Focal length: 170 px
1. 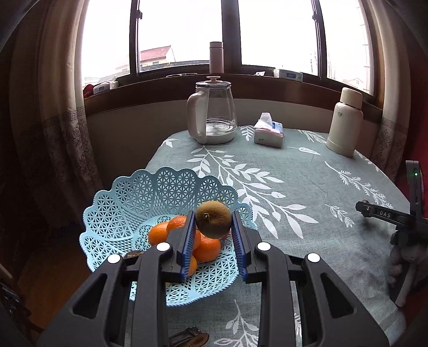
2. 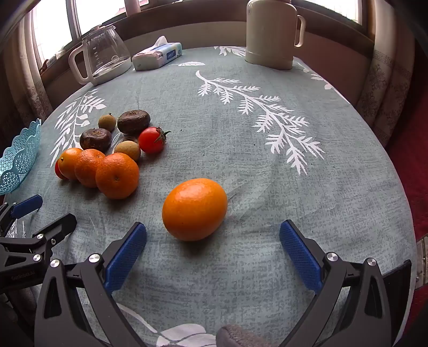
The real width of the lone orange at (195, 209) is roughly 4.3 centimetres.
